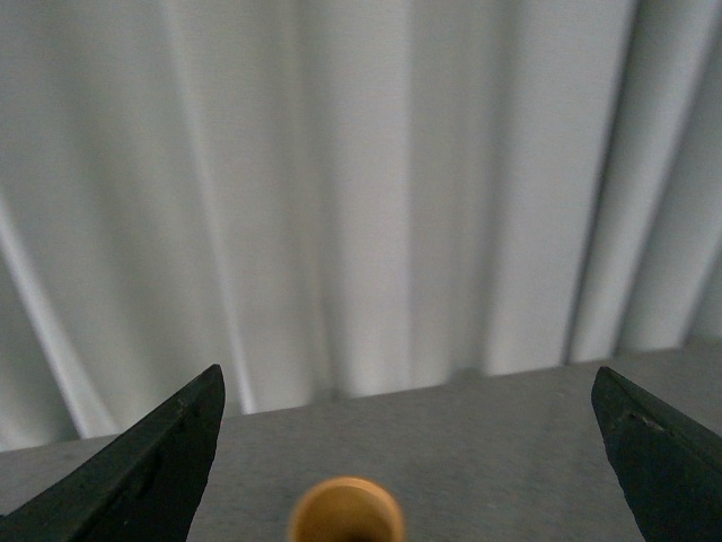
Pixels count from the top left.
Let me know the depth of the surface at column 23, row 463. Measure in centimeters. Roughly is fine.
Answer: 56 centimeters
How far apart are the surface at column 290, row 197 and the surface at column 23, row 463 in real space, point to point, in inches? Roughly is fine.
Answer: 19 inches
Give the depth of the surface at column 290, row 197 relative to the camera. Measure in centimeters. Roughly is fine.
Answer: 47 centimeters
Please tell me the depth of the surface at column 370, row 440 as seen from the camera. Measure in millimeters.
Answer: 561 millimeters
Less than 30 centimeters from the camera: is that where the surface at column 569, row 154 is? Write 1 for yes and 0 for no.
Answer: 0
